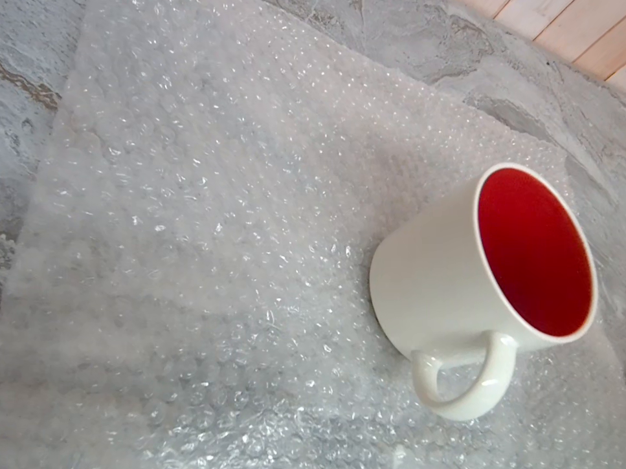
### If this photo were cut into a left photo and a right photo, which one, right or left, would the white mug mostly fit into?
right

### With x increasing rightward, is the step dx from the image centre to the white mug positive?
yes

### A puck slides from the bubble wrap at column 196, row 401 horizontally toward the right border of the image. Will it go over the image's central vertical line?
yes

